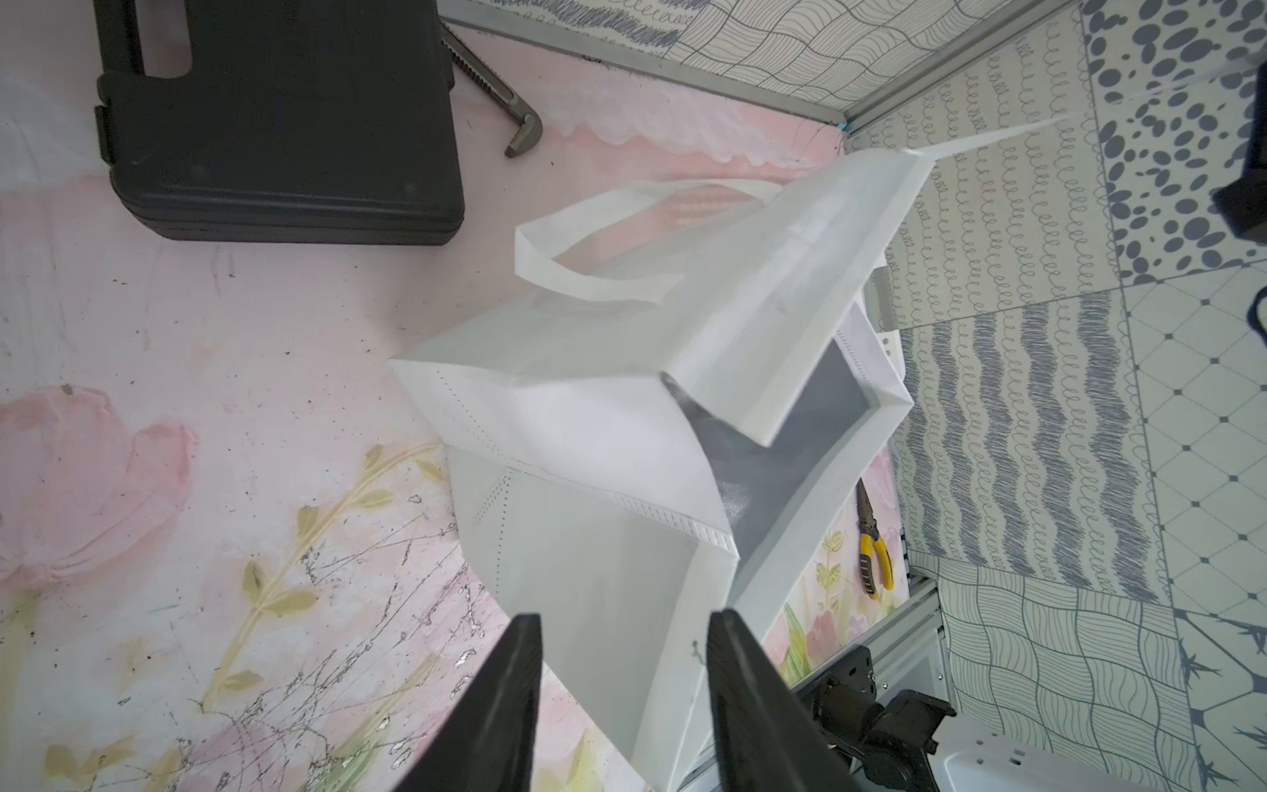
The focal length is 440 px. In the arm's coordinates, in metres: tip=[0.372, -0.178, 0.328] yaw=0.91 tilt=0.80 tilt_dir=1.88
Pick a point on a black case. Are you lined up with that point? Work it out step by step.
Black case: pixel (292, 144)
Where the gripper would land if lowered vertically: (433, 510)
Gap right in the picture ~ -0.105 m
Gap up in the picture ~ 0.220 m
Picture right, in the arm's axes = (cos(yaw), sin(yaw)) = (cos(0.91), sin(0.91)) = (0.614, 0.790)
Picture up, in the arm's axes = (-sin(yaw), cos(yaw)) = (-0.790, 0.614)
Move = gap right * picture right + gap up * picture up = -0.105 * (0.614, 0.790) + 0.220 * (-0.790, 0.614) = (-0.238, 0.052) m
Target = tip + move = (0.372, -0.178) + (-0.238, 0.052) = (0.134, -0.126) m
Distance to move = sqrt((-0.238)**2 + 0.052**2) = 0.244 m
Lined up (within 0.02 m)? 0.244 >= 0.02, so no
